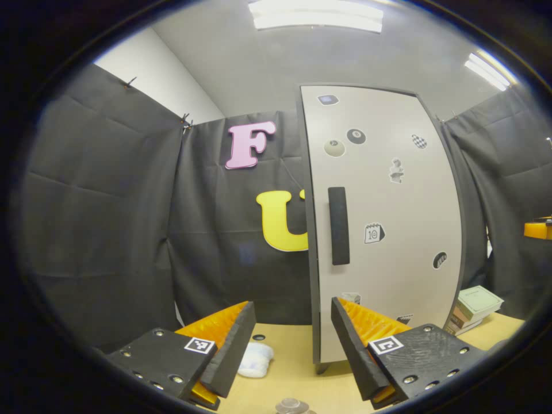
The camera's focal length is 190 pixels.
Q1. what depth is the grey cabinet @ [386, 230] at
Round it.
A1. 33 cm

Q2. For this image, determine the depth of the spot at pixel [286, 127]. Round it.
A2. 104 cm

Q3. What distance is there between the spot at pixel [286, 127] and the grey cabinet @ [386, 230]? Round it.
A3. 96 cm

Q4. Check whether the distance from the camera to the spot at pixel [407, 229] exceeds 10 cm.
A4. yes

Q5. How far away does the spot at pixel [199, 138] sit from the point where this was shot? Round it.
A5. 111 cm

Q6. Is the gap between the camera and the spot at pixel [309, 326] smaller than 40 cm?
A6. no

